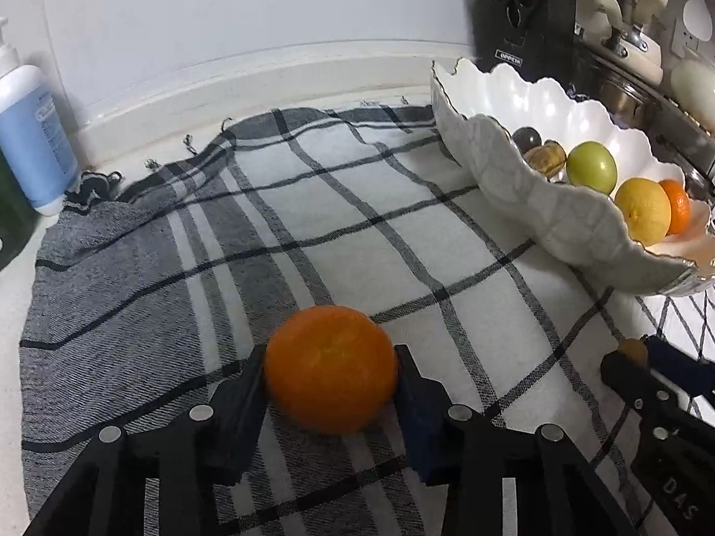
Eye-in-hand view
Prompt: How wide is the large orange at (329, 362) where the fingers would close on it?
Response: I'd estimate 0.041 m.

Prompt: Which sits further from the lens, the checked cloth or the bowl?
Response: the bowl

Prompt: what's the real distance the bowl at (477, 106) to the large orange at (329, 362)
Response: About 0.270 m.

